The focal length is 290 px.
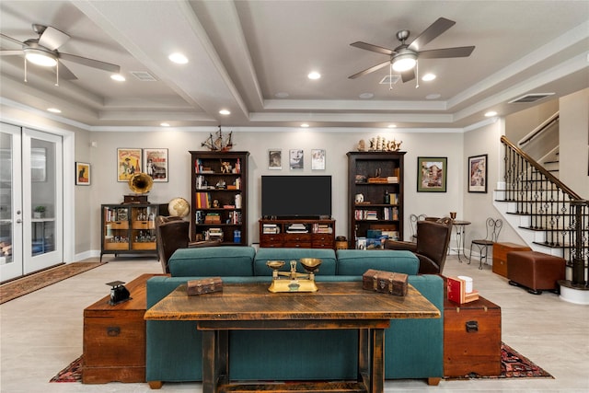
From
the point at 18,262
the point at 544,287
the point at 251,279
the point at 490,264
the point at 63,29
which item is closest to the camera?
the point at 251,279

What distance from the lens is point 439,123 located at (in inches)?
218

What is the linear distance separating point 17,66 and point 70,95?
98 centimetres

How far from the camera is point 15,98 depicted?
4.01m

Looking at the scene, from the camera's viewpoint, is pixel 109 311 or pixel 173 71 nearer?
pixel 109 311

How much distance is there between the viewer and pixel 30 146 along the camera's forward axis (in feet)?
15.0

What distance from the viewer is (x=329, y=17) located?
8.69 feet

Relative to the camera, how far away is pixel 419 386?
75.5 inches

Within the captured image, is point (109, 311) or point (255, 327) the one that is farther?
point (109, 311)

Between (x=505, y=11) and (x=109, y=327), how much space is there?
3.92m

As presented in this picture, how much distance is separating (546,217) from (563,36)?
8.40ft

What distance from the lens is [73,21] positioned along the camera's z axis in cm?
267

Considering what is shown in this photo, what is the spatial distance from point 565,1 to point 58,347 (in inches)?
196

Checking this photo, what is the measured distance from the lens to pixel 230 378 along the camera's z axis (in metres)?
1.87

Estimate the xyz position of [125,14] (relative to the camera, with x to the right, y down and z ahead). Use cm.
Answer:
(-123, -132, 214)

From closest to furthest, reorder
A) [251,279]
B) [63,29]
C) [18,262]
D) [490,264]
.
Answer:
1. [251,279]
2. [63,29]
3. [18,262]
4. [490,264]

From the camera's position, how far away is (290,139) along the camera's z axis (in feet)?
19.3

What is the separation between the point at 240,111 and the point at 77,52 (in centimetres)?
212

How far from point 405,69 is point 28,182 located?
5510mm

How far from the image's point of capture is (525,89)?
3756 millimetres

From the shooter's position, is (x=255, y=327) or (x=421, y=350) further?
(x=421, y=350)

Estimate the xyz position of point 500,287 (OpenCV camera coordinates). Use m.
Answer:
(2.71, 1.20, 3.89)

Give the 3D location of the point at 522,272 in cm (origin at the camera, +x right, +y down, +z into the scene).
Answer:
(292, 98, 378)
